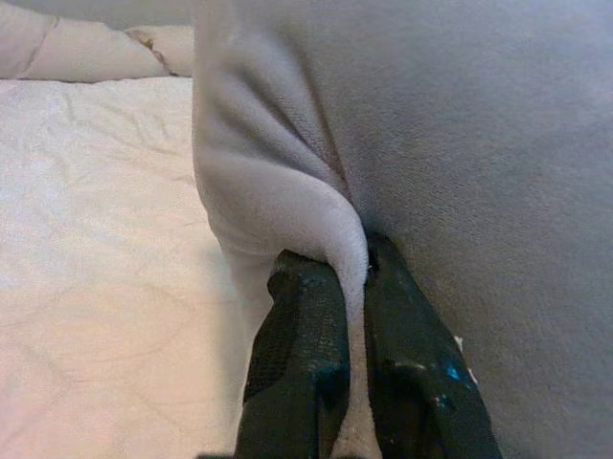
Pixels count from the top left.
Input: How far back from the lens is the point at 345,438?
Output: 7.2 cm
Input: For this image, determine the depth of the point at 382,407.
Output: 6.6 cm
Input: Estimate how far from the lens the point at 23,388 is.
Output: 30.9 cm
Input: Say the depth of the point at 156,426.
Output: 29.4 cm
